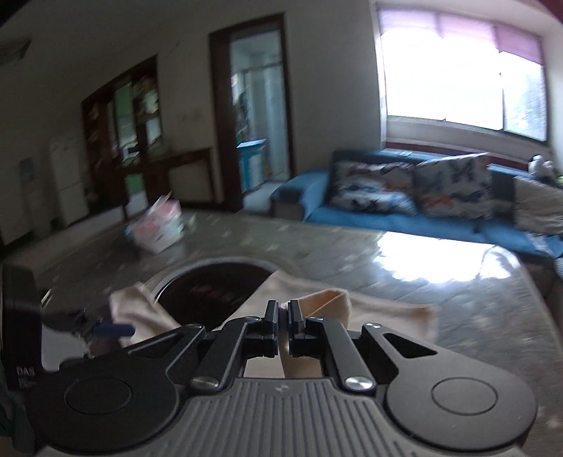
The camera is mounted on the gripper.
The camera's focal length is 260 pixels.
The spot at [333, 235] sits 0.61 m from the camera.
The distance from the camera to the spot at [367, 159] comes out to 1.89 m.
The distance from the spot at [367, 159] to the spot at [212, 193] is 1.65 m.
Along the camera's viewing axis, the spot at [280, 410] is 0.05 m out.
